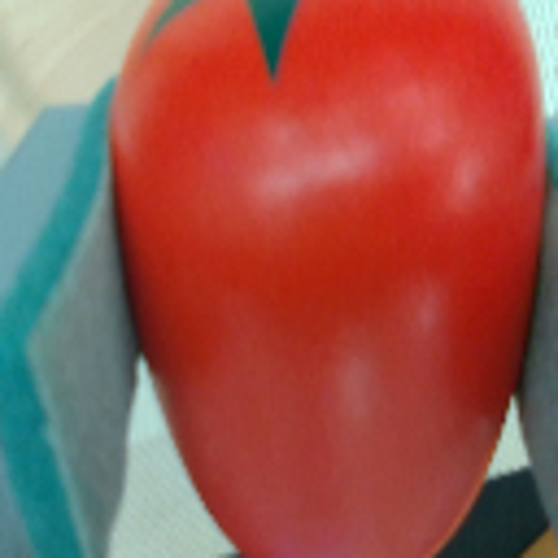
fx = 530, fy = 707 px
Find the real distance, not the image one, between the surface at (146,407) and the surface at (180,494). 3.0 centimetres.
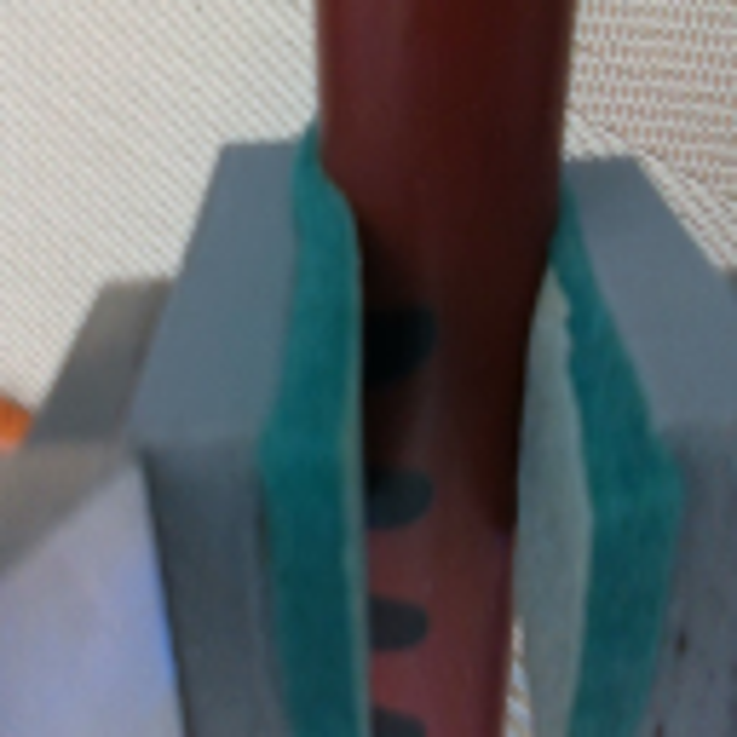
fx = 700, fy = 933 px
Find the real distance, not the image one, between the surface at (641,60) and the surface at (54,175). 13.4 centimetres.
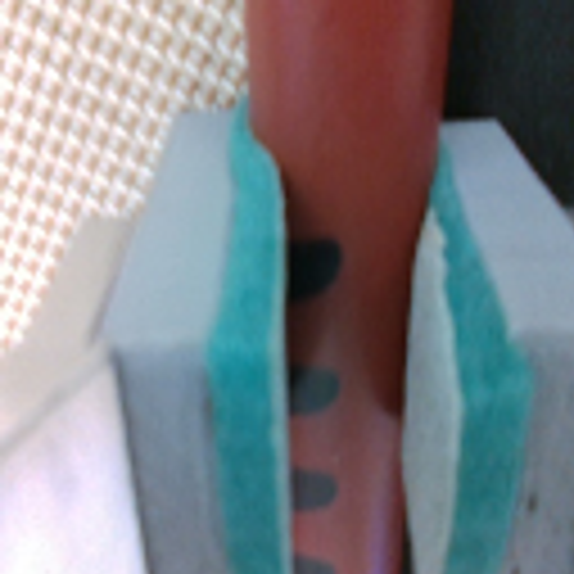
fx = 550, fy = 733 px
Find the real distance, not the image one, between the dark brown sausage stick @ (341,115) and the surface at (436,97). 1.2 centimetres.
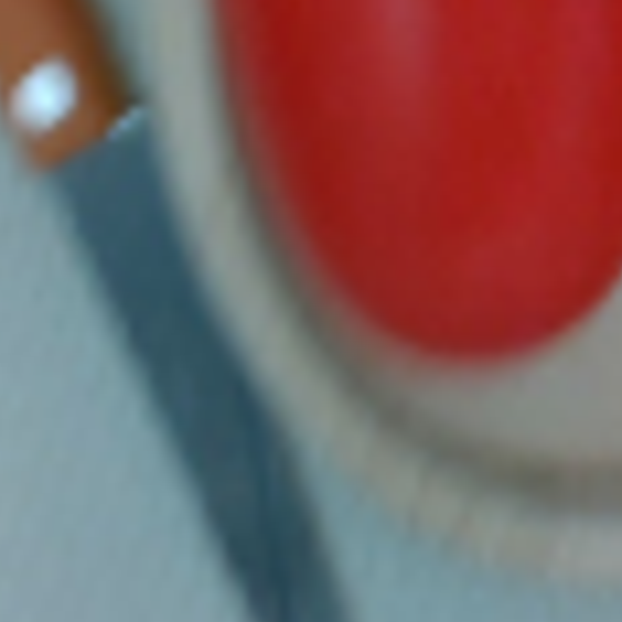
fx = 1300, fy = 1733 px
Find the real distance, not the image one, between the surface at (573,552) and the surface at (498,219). 5.0 centimetres.
